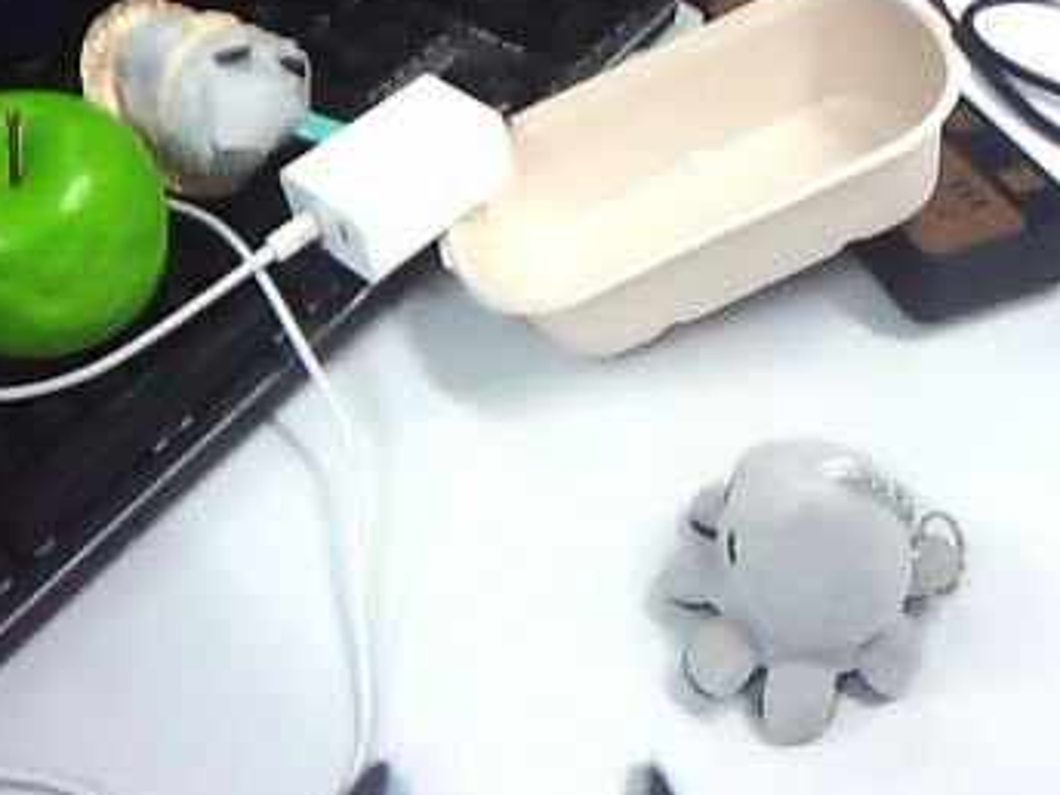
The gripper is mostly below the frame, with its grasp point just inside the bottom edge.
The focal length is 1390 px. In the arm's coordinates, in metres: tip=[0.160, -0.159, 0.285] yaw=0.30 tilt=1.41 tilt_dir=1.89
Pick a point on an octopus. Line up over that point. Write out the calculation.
Octopus: pixel (808, 577)
Going straight down, the gripper lands: below the image
Error right in the image ≈ 0.034 m
Error up in the image ≈ 0.192 m
Image right, in the arm's axes = (cos(yaw), sin(yaw)) = (cos(0.30), sin(0.30)) = (0.955, 0.296)
Image up, in the arm's axes = (-sin(yaw), cos(yaw)) = (-0.296, 0.955)
Move = error right × image right + error up × image up = 0.034 × (0.955, 0.296) + 0.192 × (-0.296, 0.955) = (-0.024, 0.193) m
Target = tip + move = (0.160, -0.159) + (-0.024, 0.193) = (0.136, 0.034) m
Length of the move = √((-0.024)² + 0.193²) = 0.194 m
Lined up before moving (within 0.02 m)? 0.194 ≥ 0.02, so no
